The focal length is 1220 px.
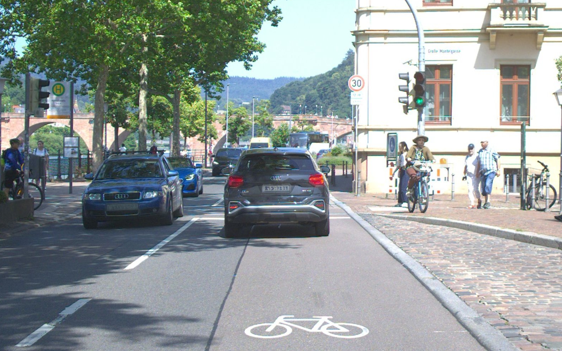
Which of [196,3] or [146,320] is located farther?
[196,3]

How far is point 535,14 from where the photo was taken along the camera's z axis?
1634 inches

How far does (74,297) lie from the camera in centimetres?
1261

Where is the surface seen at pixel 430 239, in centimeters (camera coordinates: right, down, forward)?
(235, 99, 1913)

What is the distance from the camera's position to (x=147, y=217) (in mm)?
24044

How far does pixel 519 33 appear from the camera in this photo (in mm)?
42105

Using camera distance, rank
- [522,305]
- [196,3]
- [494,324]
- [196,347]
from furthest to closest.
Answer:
1. [196,3]
2. [522,305]
3. [494,324]
4. [196,347]

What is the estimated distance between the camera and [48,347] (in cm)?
933

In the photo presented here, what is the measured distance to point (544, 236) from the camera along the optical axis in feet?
59.4

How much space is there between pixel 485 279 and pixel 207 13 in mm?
34646

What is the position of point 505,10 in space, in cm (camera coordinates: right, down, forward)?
(762, -558, 4126)

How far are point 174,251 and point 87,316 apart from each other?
680 cm

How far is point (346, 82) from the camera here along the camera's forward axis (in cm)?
4275

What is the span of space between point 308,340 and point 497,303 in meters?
2.61

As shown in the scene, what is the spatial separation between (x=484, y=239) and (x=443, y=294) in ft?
22.7

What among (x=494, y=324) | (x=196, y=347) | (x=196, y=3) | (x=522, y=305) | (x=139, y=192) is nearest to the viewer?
(x=196, y=347)

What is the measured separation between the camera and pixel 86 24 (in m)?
46.5

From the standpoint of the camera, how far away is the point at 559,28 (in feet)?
137

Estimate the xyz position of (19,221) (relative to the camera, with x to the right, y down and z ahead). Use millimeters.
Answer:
(-5372, 925, 25033)

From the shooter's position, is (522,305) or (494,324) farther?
(522,305)

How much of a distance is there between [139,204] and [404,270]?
10177mm

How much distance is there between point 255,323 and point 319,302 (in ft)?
5.12
